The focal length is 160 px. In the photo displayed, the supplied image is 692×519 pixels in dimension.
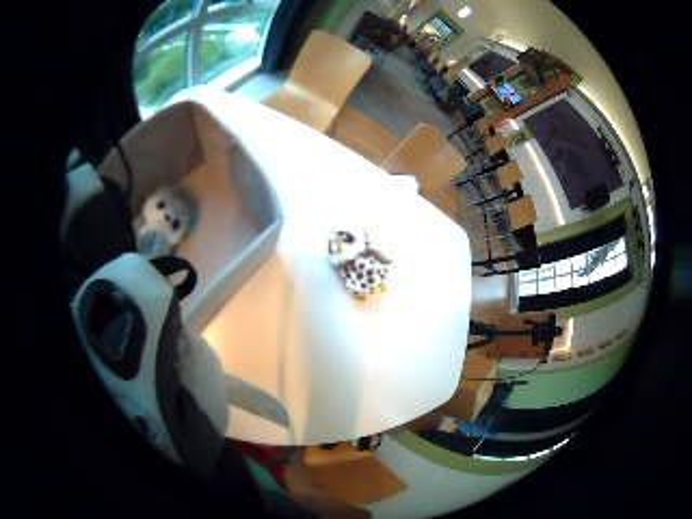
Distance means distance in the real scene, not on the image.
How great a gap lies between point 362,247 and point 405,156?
711mm

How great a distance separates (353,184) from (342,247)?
0.198 meters

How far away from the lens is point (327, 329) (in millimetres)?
299

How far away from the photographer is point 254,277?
0.254 m

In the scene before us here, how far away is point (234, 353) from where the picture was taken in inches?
8.14

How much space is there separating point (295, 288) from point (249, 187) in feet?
0.614

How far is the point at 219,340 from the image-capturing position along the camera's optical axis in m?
0.200

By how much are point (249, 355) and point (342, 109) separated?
213.4 centimetres

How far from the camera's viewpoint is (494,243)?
2.637 m

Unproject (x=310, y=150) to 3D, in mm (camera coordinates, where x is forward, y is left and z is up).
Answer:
(347, 99, 236)

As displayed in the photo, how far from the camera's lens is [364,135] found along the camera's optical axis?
149.0cm

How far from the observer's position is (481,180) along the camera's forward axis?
2695 millimetres

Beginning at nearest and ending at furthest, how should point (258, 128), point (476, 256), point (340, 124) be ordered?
1. point (258, 128)
2. point (340, 124)
3. point (476, 256)

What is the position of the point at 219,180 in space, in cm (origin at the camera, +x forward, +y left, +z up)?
(21.5, 22.5, 11.7)

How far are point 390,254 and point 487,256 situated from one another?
10.230 feet

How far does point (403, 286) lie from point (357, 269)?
0.640 feet

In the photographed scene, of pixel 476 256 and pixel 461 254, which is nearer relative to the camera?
pixel 461 254

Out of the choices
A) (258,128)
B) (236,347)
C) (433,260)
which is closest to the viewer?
(236,347)

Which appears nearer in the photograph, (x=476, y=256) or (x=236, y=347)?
(x=236, y=347)

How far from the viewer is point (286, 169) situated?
0.310 meters

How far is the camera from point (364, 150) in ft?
4.705

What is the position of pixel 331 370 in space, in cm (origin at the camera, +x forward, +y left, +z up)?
(28.3, 4.0, -24.9)

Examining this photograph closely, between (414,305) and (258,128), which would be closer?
(258,128)
